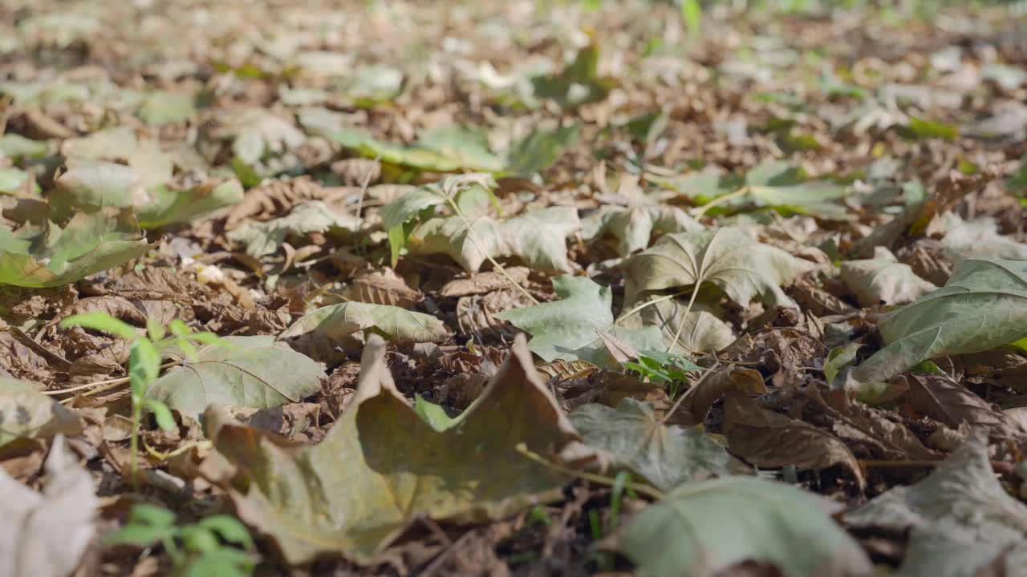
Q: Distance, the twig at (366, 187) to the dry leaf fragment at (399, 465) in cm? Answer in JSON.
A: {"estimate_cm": 33.0}
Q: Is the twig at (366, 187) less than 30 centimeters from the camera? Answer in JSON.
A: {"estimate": false}
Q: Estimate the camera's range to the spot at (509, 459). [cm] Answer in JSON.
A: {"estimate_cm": 40.2}
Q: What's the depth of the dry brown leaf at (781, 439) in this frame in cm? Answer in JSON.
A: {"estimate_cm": 43.6}
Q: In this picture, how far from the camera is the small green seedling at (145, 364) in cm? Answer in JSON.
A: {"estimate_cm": 37.5}
